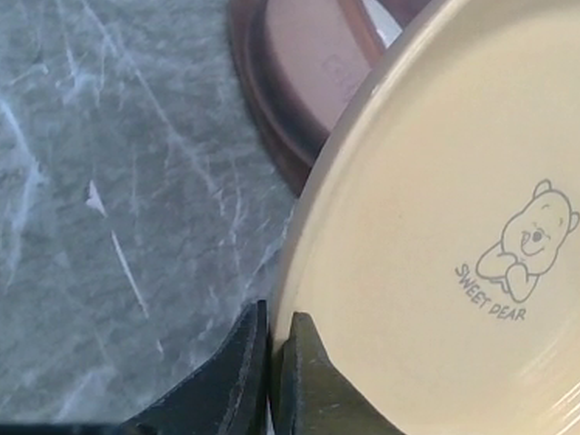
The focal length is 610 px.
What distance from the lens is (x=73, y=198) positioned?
15.66 inches

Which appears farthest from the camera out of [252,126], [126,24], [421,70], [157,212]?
[252,126]

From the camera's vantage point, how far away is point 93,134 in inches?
16.74

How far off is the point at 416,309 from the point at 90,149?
0.310m

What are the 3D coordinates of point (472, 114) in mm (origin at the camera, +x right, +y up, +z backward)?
(47, 26, -155)

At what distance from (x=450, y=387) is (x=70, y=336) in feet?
0.815

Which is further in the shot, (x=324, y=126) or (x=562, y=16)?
(x=324, y=126)

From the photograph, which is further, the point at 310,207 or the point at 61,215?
the point at 61,215

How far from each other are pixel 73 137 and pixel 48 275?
3.97 inches

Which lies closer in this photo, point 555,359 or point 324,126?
point 555,359

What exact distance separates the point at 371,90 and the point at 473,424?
5.49 inches

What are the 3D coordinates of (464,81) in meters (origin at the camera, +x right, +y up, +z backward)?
(0.043, 0.033, -0.149)

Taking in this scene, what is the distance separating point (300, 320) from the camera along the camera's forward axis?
0.432ft

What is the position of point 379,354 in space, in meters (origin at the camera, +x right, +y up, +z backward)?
(0.025, -0.039, -0.168)

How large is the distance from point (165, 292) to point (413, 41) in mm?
327

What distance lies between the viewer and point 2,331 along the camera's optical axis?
13.35 inches

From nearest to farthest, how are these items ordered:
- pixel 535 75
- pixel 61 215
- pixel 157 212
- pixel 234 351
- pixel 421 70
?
1. pixel 234 351
2. pixel 421 70
3. pixel 535 75
4. pixel 61 215
5. pixel 157 212

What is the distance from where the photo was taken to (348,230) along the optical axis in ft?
0.482

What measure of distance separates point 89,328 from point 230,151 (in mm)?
188

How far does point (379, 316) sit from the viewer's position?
0.164m

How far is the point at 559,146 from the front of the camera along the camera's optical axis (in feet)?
0.576

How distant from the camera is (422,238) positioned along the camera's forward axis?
163 mm

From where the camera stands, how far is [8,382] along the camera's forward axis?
33.1 cm
